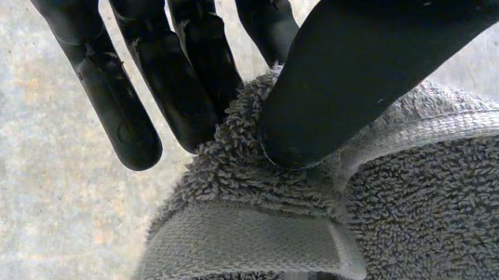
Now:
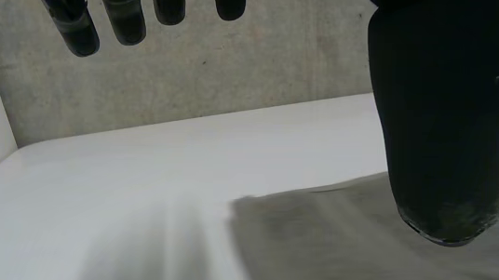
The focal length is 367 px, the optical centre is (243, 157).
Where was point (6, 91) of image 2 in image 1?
out of view
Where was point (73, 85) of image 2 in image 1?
out of view
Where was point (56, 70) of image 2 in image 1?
[1, 265]
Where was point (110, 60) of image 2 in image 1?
[63, 254]
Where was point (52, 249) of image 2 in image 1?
out of view
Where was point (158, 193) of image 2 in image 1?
out of view
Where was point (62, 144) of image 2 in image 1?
out of view
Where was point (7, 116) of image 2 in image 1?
out of view
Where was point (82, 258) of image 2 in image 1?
out of view
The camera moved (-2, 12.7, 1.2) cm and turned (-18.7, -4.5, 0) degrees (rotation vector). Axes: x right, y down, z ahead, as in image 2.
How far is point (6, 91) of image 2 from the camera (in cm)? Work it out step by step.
In image 1: out of view, so can't triangulate
Depth ≈ 63.4 cm
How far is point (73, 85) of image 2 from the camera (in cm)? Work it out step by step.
In image 1: out of view, so can't triangulate
Depth ≈ 65.0 cm
